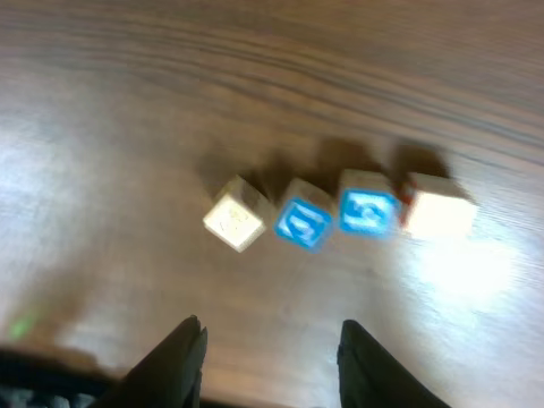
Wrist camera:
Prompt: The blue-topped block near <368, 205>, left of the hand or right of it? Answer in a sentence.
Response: For alignment with the blue-topped block near <368, 205>, the direction of travel is right.

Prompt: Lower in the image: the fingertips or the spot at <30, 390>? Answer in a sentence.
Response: In the image, the spot at <30, 390> appears lower than the fingertips.

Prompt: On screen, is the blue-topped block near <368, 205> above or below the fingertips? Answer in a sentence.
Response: The blue-topped block near <368, 205> appears above the fingertips in the image.

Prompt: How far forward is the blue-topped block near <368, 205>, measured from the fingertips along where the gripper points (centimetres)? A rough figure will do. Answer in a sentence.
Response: Moving straight along its axis, the tool tip reaches the level of the blue-topped block near <368, 205> after 13 cm.

